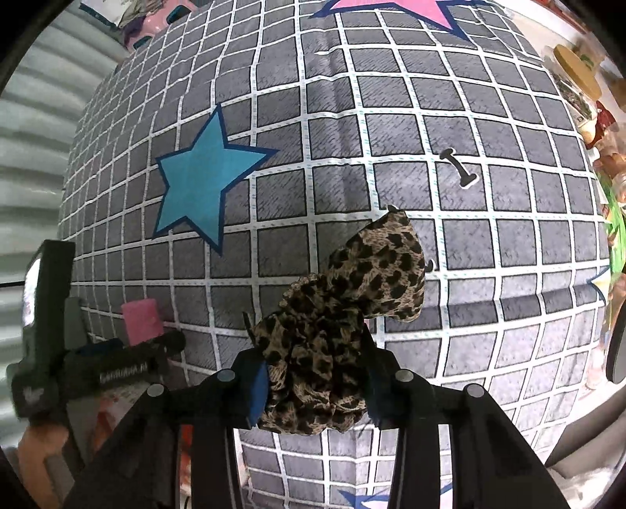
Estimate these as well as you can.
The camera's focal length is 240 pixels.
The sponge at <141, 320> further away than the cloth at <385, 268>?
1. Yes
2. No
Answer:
1. Yes
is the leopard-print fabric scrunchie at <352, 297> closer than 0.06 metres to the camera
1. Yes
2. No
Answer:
2. No
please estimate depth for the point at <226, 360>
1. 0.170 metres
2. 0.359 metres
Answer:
1. 0.170 metres
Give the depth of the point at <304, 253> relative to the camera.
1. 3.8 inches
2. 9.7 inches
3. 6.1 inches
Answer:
3. 6.1 inches
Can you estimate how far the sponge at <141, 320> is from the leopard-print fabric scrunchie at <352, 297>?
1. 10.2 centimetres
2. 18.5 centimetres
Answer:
2. 18.5 centimetres
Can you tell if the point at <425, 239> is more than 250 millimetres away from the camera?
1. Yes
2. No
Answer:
2. No
